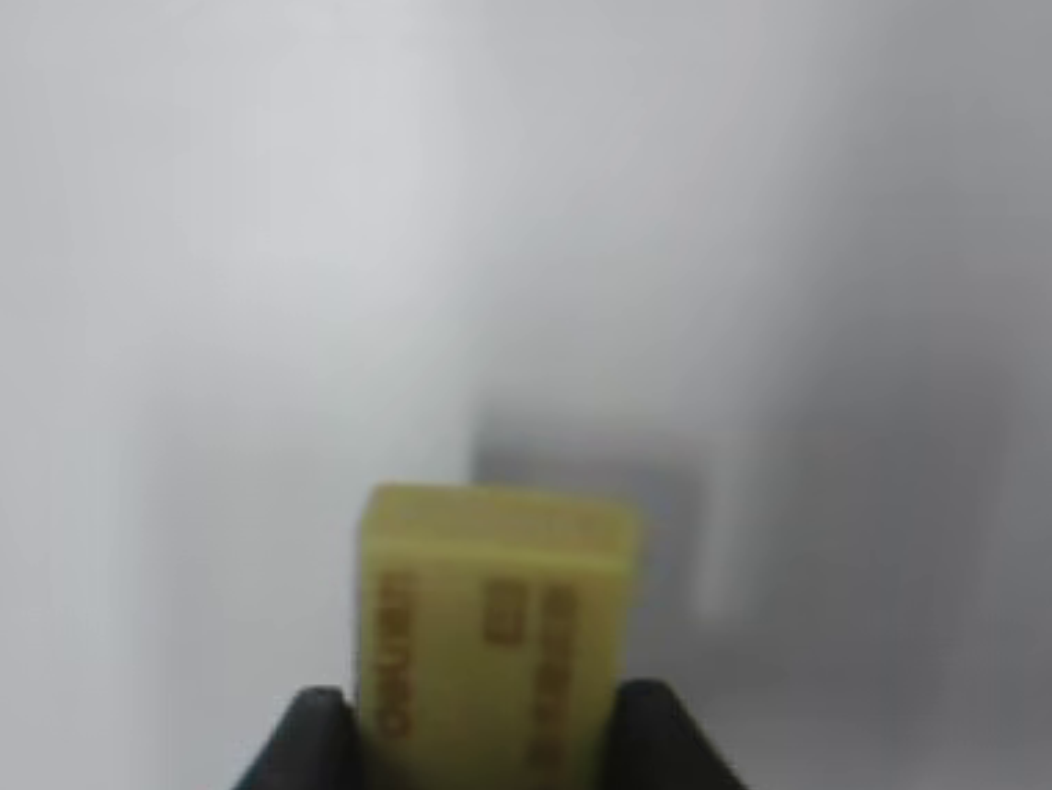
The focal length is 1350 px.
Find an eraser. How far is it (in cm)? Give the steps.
Pixel: (490, 683)
Edges: (355, 680), (610, 707)
Size in pixels = √((610 − 355)² + (707 − 680)²) = 256 px
Real size ≈ 2.0 cm
Distance = focal length × real size ÷ size in pixels = 1350 × 2.0 ÷ 256 = 10.5 cm
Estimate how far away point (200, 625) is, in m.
0.136
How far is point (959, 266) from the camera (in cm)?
11.5
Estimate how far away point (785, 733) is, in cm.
13.5
